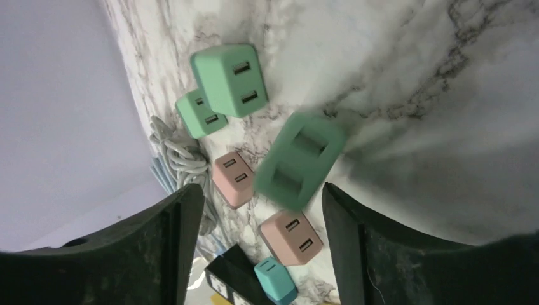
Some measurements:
side offset the mint green cube plug at (299, 162)	right 1.9 centimetres
